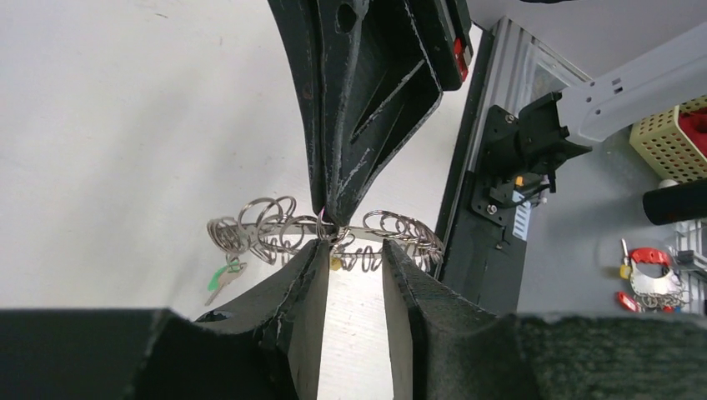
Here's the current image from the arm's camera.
Is the spot at pixel (437, 147) more remote from the camera than the spot at pixel (225, 20)?
=> Yes
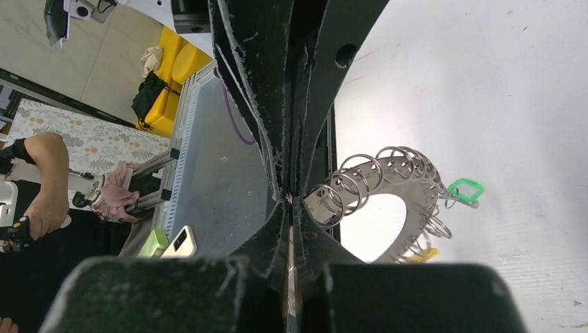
Is the spot at pixel (91, 132) more remote from the camera than the spot at pixel (238, 171)?
=> Yes
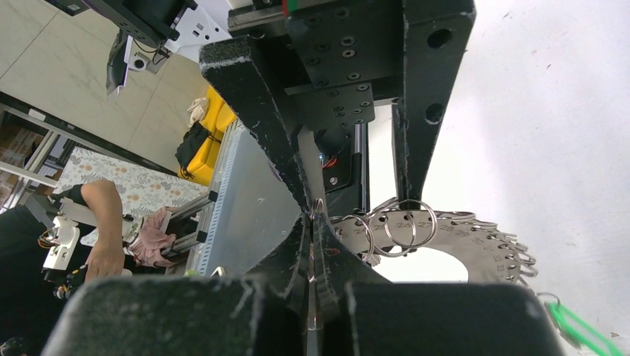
Is the spot at pixel (335, 68) more remote from the camera than the spot at pixel (63, 106)?
=> No
